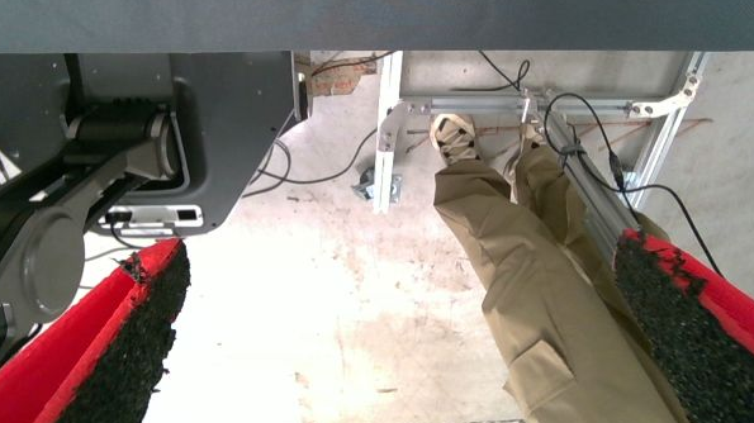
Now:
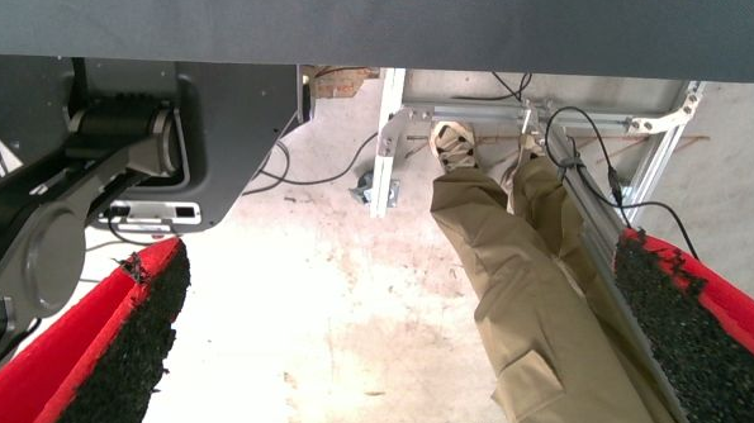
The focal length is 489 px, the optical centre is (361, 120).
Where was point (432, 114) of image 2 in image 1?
[431, 107]
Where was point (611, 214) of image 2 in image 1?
[614, 201]
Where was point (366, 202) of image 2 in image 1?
[369, 198]
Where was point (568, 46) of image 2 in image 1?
[545, 20]
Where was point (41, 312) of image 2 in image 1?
[41, 317]
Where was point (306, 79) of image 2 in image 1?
[302, 76]
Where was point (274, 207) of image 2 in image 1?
[277, 207]
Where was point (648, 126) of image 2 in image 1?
[648, 110]
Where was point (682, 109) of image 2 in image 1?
[682, 92]
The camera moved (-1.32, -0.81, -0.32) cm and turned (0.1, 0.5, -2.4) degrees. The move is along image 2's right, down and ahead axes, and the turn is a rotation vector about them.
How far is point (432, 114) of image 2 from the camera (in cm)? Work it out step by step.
Match in image 1: (431, 107)
Lens distortion: small
Without the rotation = (431, 107) rotated by (-0.1, -0.5, 2.4) degrees = (427, 111)
Shift in x = 427 - 432 = -5 px, too small to triangulate
Depth: about 127.2 cm
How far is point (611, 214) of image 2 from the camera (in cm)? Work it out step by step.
Match in image 1: (614, 201)
Lens distortion: small
Without the rotation = (614, 201) rotated by (-0.1, -0.5, 2.4) degrees = (605, 212)
Shift in x = 605 - 611 = -6 px, too small to triangulate
Depth: about 89.9 cm
